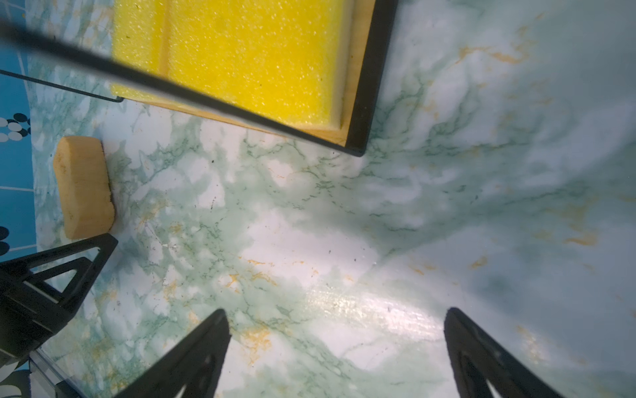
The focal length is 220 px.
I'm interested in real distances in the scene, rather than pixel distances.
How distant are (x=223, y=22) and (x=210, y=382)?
0.574ft

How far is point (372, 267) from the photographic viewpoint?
132 mm

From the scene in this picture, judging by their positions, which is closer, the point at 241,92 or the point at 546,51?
the point at 546,51

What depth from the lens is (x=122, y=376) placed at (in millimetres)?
284

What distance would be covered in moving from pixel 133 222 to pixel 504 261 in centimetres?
35.6

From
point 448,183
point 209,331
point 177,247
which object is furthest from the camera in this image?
point 177,247

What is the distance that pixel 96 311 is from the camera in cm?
31.6

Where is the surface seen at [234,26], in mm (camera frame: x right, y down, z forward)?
(-61, -94, 132)

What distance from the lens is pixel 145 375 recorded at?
61 millimetres

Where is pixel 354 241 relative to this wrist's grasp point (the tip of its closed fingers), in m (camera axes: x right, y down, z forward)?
(0.013, -0.023, 0.043)

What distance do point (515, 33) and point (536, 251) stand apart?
92 mm

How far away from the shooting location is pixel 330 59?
4.32 inches

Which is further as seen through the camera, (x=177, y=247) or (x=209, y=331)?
(x=177, y=247)

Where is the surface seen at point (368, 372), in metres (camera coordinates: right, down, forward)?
(0.020, 0.103, 0.136)

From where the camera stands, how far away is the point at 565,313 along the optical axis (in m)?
0.10

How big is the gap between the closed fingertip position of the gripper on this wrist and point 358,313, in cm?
4.9

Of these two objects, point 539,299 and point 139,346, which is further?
point 139,346

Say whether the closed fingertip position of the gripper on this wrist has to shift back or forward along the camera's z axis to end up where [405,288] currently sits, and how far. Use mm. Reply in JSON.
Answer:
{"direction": "forward", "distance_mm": 30}

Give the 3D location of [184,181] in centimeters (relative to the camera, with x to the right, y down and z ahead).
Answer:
(-14.7, -1.1, 21.4)

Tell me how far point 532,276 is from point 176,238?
27.9cm

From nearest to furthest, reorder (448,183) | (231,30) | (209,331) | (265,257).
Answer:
(209,331) → (448,183) → (231,30) → (265,257)

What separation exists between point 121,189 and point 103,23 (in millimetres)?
200

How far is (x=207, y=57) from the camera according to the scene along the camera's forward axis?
14.4 cm

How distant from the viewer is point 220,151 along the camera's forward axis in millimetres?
190

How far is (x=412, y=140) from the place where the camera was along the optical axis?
0.12m

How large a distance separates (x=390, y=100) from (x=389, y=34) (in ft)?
0.10

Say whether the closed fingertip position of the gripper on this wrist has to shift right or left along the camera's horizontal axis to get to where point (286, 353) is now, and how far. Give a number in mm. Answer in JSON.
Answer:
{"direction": "left", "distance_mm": 36}
